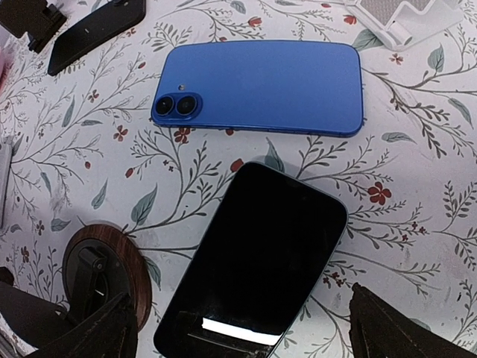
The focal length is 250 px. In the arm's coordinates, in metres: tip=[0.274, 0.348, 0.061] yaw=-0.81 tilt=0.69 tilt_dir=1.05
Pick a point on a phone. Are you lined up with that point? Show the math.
Phone: at (257, 257)
Going straight down, the gripper lands at: (260, 285)
Error right in the picture ≈ -0.001 m
Error up in the picture ≈ 0.016 m
Picture right, in the arm's axes = (cos(yaw), sin(yaw)) = (cos(-0.81), sin(-0.81)) = (0.689, -0.724)
Picture up, in the arm's axes = (-sin(yaw), cos(yaw)) = (0.724, 0.689)
Move = error right × picture right + error up × picture up = -0.001 × (0.689, -0.724) + 0.016 × (0.724, 0.689) = (0.011, 0.012) m
Goal = tip + move = (0.274, 0.348) + (0.011, 0.012) = (0.285, 0.360) m
Length of the move = √(0.011² + 0.012²) = 0.016 m
Lined up (within 0.02 m)? 0.016 < 0.02, so yes
